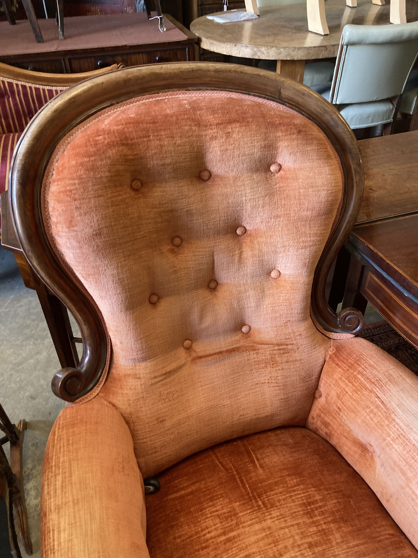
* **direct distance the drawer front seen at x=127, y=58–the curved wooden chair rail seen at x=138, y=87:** 140.2 cm.
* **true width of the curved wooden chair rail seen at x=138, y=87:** 53.6 cm.
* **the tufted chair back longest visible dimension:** 62.7 cm.
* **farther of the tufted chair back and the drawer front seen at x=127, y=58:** The drawer front.
